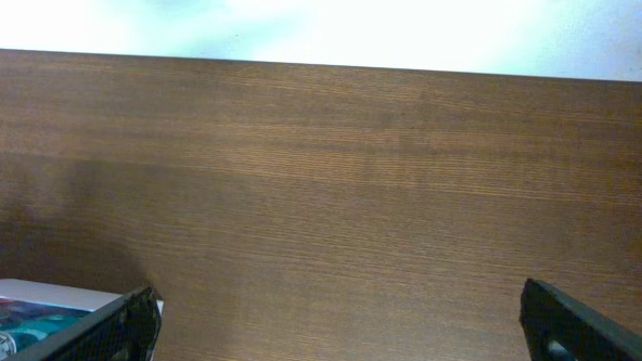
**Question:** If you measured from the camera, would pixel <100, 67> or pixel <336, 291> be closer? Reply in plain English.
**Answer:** That's pixel <336, 291>.

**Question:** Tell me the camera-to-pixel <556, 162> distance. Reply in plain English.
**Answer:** 0.385 m, roughly.

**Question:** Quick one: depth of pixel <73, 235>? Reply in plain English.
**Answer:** Its depth is about 0.425 m.

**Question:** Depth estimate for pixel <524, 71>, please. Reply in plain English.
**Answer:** Estimated at 0.405 m.

